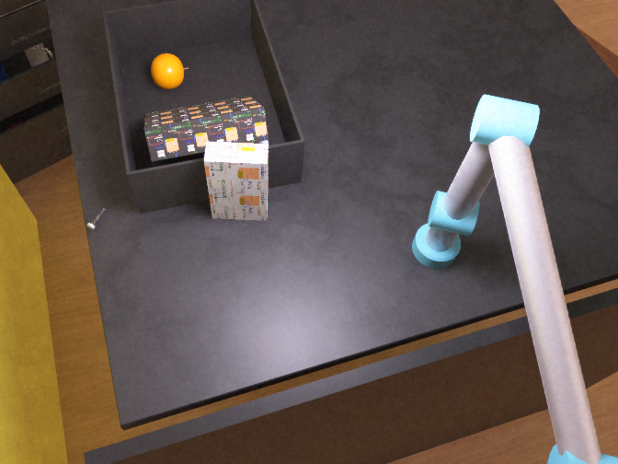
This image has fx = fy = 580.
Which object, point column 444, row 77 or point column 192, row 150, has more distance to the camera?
point column 444, row 77

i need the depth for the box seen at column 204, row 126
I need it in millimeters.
969

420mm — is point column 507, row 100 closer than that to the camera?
no

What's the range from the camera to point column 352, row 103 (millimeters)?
1198

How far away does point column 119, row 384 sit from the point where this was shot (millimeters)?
883

